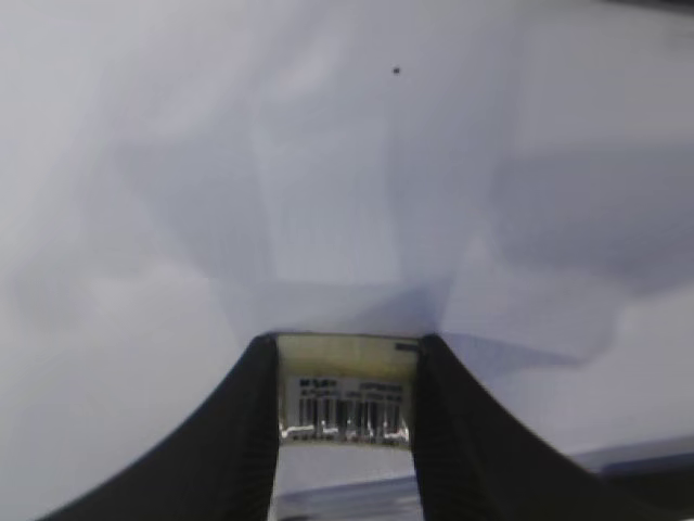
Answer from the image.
What distance is there between the eraser located at <345, 408> and the surface at <97, 181>?
1) 3.7 cm 2) 12.8 cm 3) 2.0 cm 4) 6.9 cm
4)
the depth at the surface at <397, 406>?
1) 7.1 cm 2) 11.1 cm
2)
What's the length of the vector from the surface at <82, 98> to the surface at <282, 189>?
1) 8.9 cm 2) 4.1 cm
2)
